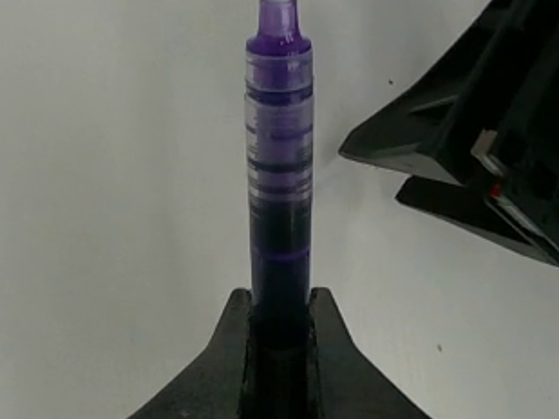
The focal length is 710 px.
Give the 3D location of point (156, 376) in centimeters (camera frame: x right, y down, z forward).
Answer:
(-4.8, 6.6, 28.0)

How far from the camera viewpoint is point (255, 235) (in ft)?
0.359

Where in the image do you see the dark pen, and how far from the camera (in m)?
[281,123], 0.098 m

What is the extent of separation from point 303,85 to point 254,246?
2.8cm

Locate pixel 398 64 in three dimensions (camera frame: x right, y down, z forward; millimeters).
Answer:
(63, -77, 374)

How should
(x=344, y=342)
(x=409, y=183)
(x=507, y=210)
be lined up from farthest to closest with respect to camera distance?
(x=409, y=183) > (x=507, y=210) > (x=344, y=342)

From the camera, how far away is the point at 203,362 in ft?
0.340

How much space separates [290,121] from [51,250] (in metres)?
0.200

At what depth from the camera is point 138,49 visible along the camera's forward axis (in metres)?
0.313

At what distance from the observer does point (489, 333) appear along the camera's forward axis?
1.163 ft

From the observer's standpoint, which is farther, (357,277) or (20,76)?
(357,277)

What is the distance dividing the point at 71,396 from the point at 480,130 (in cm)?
17.7

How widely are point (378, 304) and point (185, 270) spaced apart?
0.095 metres

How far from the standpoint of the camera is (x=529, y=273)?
37.6 centimetres

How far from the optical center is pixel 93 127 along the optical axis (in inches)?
11.60

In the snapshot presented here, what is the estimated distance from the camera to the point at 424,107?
0.897ft

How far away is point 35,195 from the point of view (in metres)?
0.278

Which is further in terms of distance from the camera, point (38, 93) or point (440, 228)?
point (440, 228)
